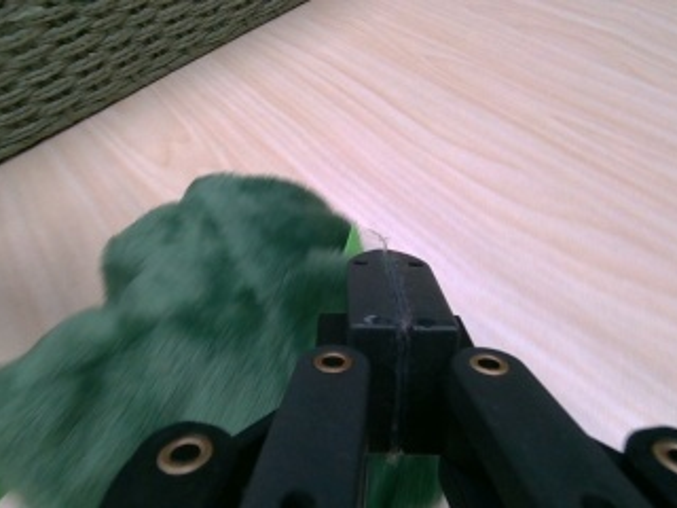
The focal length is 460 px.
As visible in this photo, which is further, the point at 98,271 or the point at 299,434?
the point at 98,271

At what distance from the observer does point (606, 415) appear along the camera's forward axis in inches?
6.84

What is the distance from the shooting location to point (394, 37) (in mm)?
335

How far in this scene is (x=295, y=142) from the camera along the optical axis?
0.280m

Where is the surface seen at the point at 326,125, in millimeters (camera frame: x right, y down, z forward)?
(-7, -80, 286)

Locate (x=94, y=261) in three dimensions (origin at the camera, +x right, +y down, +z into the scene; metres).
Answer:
(-0.132, 0.004, 0.248)

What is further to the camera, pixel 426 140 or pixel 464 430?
pixel 426 140

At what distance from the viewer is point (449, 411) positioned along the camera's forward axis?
7.2 cm

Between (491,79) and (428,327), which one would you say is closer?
(428,327)

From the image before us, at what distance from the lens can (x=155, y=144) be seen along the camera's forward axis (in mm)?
297

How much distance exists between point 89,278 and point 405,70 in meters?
0.233

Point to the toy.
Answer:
[197, 307]

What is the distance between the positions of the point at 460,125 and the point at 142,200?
0.192 m

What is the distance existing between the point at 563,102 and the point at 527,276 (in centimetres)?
12.9

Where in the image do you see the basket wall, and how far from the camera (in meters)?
[49, 64], 0.289 meters

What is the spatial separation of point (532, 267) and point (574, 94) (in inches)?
5.22

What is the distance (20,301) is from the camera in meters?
0.238

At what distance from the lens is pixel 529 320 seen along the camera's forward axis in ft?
0.653

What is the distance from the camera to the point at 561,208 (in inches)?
9.08
